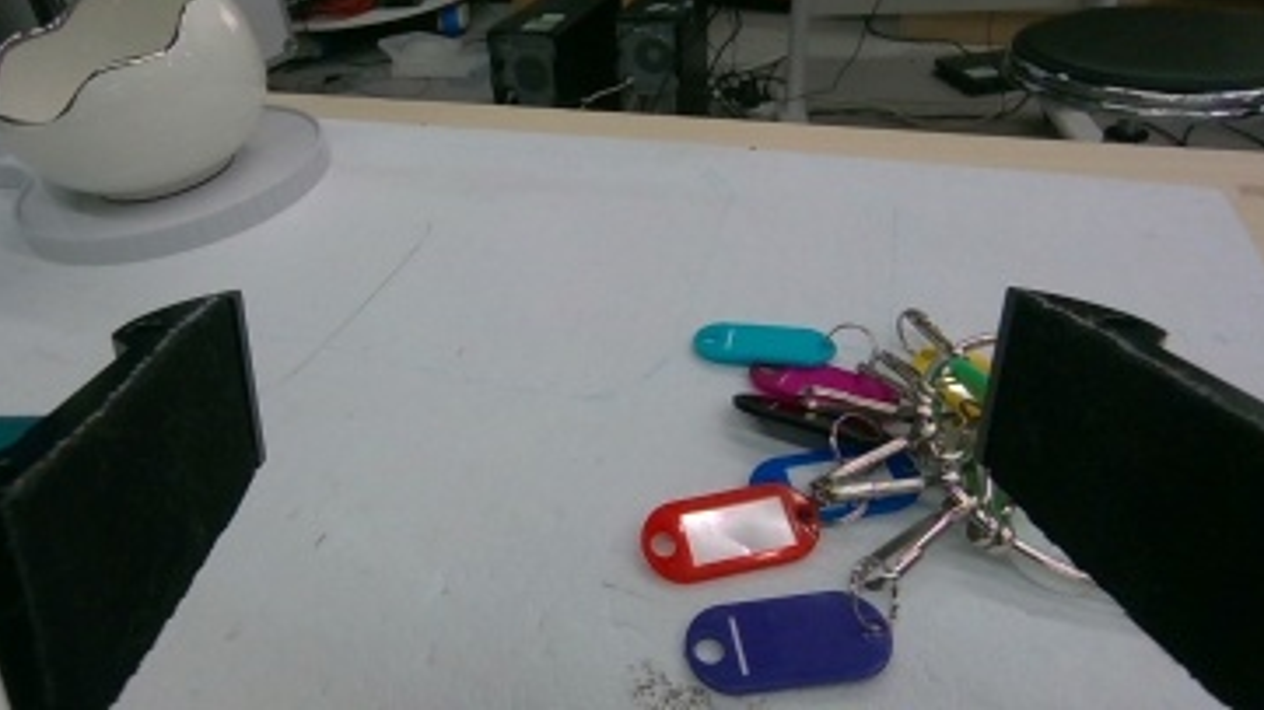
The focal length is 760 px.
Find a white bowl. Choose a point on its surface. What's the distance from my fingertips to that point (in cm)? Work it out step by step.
Where the fingertips would meet: pixel (596, 347), depth: about 11.2 cm
White bowl: pixel (124, 89), depth: about 33.7 cm
Ahead = object depth - fingertip depth = 33.7 - 11.2 = 22.5 cm
Right of the fingertips: about -19.2 cm
Down from the fingertips: about -9.8 cm
Straight-line distance = sqrt(ahead^2 + right^2 + down^2) = sqrt(22.5^2 + (-19.2)^2 + (-9.8)^2) = 31.2 cm
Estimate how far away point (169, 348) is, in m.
0.071
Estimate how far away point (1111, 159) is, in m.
0.368
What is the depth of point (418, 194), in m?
0.394
